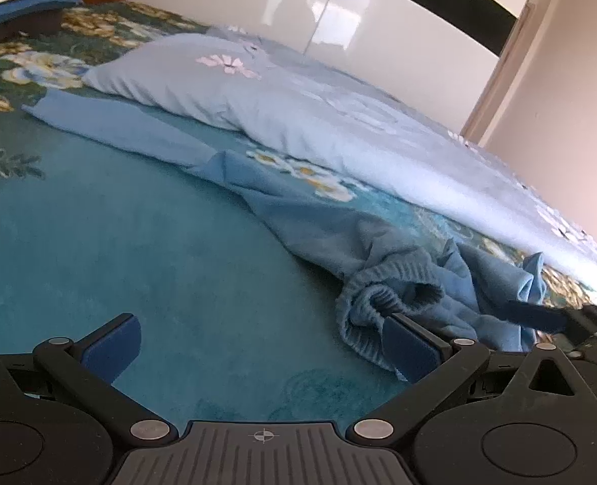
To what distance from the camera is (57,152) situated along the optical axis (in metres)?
0.32

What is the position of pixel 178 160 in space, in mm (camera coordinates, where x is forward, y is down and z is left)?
(390, -90, 130)

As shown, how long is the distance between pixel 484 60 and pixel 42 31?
2129mm

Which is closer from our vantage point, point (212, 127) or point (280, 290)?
point (280, 290)

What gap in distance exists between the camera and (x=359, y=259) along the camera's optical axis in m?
0.30

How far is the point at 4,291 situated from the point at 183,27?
1.33 m

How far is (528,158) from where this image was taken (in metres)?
2.80

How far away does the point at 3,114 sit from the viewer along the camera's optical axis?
32.8 cm

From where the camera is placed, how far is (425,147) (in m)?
0.79

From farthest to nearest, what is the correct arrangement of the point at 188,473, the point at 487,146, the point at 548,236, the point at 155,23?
the point at 487,146 > the point at 155,23 > the point at 548,236 > the point at 188,473

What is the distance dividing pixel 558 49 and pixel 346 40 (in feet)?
7.89

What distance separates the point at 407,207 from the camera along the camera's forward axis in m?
0.60

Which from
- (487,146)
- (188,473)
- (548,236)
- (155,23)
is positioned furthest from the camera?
(487,146)

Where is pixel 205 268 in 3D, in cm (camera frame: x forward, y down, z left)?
(28.4, 2.1, 7.1)

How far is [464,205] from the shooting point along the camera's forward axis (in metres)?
0.63

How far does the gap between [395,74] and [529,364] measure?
6.795 feet

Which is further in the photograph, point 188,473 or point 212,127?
point 212,127

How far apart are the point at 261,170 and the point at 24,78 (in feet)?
1.38

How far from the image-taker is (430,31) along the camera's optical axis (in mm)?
1718

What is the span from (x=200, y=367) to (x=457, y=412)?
0.18 m

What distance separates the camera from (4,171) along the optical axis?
0.26 metres

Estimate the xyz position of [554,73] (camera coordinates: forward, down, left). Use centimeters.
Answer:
(256.8, -147.5, -235.6)
